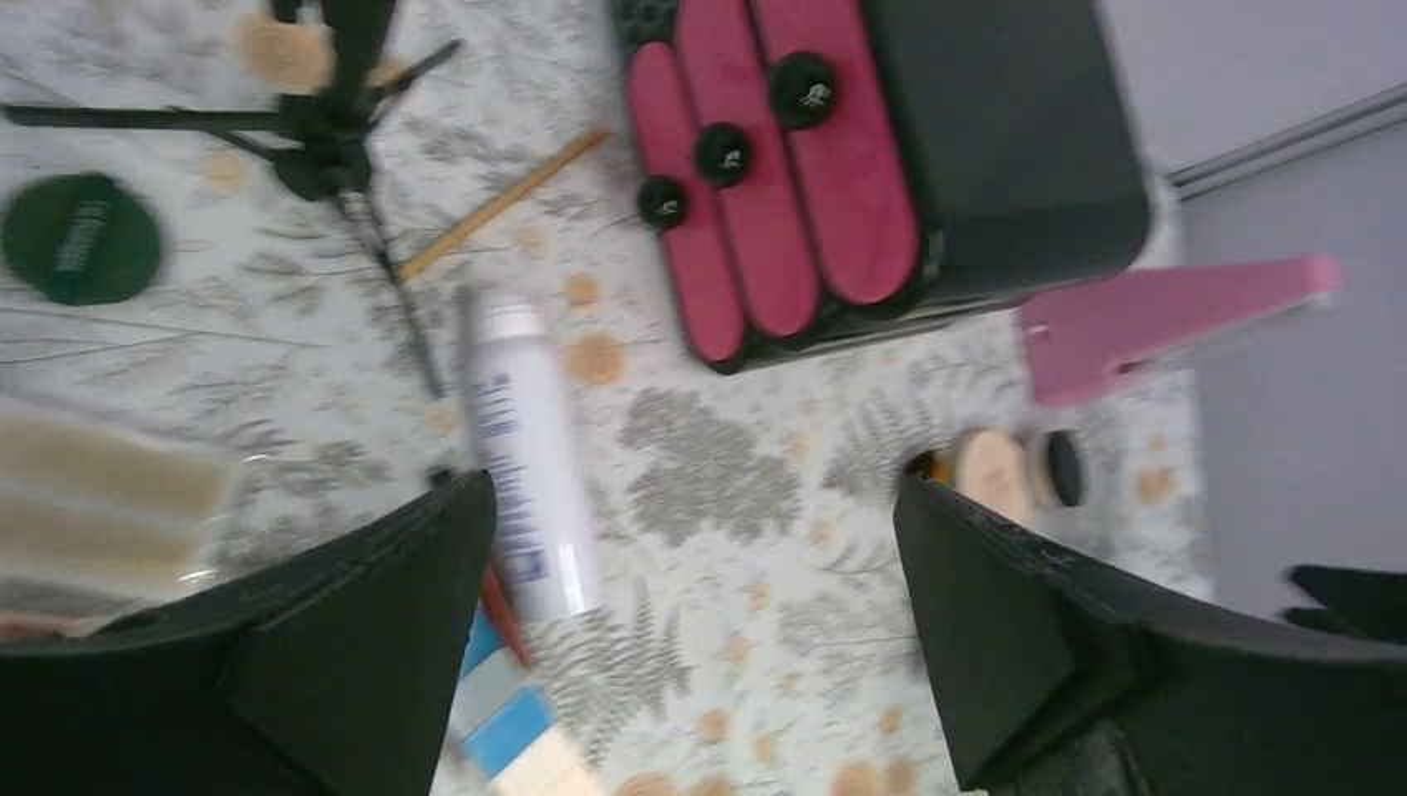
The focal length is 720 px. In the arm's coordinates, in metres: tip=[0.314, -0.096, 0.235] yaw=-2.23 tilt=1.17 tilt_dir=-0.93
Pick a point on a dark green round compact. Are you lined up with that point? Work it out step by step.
Dark green round compact: at (80, 232)
Spot straight below the gripper: (445, 533)
Offset right in the picture ≈ -0.149 m
Offset up in the picture ≈ 0.109 m
Picture right, in the arm's axes = (cos(yaw), sin(yaw)) = (cos(-2.23), sin(-2.23)) = (-0.612, -0.790)
Picture up, in the arm's axes = (-sin(yaw), cos(yaw)) = (0.790, -0.612)
Move = offset right × picture right + offset up × picture up = -0.149 × (-0.612, -0.790) + 0.109 × (0.790, -0.612) = (0.177, 0.051) m
New position = tip + move = (0.314, -0.096) + (0.177, 0.051) = (0.491, -0.045) m
Distance to move = √(0.177² + 0.051²) = 0.184 m
Lined up (within 0.02 m)? 0.184 ≥ 0.02, so no
